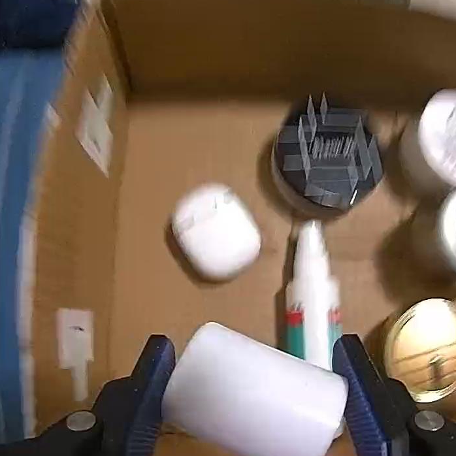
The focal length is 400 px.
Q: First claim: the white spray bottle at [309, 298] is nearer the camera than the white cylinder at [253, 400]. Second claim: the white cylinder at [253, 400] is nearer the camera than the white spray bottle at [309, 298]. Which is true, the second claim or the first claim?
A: The second claim.
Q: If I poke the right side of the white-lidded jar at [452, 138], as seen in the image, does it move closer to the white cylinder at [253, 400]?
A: Yes.
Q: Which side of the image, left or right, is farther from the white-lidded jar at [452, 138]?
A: Left.
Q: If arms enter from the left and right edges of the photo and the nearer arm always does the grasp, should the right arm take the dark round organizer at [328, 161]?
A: Yes.
